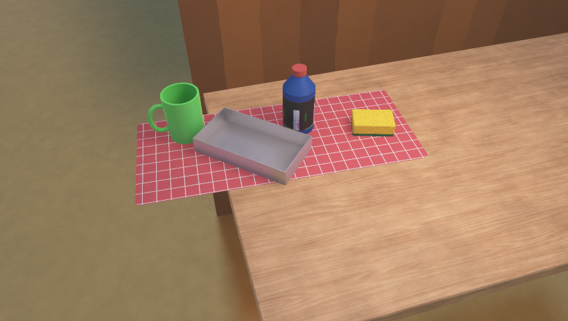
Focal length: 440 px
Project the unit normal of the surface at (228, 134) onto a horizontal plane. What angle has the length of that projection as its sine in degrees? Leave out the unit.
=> 0
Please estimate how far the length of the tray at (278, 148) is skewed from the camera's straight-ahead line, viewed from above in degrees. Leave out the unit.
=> 62
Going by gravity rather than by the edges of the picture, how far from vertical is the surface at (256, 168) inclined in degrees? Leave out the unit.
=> 0
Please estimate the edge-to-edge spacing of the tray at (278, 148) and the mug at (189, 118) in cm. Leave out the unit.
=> 1.1
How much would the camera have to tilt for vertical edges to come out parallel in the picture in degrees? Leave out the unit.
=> 44
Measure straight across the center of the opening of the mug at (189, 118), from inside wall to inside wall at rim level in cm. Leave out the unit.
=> 7.0
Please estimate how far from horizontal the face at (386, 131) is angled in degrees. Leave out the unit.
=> 88
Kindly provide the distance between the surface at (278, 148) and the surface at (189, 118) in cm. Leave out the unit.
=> 19.5
